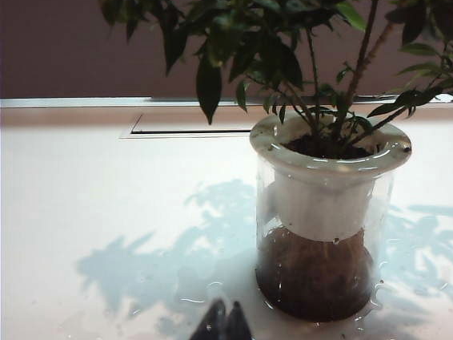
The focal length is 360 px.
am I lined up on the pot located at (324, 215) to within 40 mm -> no
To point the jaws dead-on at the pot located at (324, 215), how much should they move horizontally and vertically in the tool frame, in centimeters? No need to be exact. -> In gripper coordinates, pointing the fingers straight at the pot located at (324, 215) calls for a shift of 5 cm right and 7 cm down.
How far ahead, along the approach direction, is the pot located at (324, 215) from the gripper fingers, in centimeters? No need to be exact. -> The forward distance from the fingertips along the tool axis to the pot located at (324, 215) is 14 cm.
